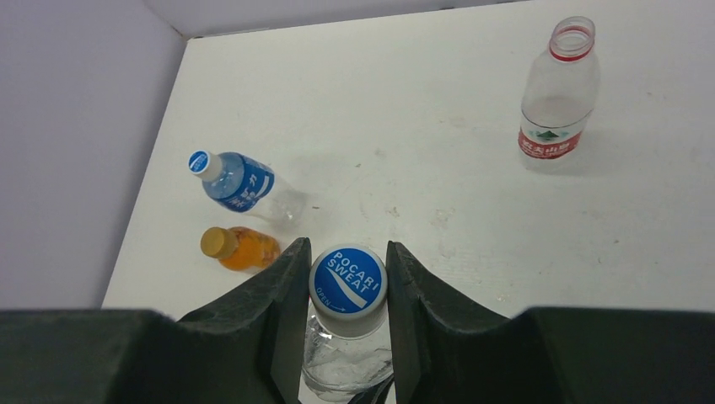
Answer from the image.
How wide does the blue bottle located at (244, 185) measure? 0.069 m
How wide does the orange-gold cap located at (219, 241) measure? 0.045 m
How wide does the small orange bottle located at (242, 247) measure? 0.059 m
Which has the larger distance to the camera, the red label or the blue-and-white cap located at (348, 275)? the red label
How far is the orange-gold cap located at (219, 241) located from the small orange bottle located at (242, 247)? 0.034 m
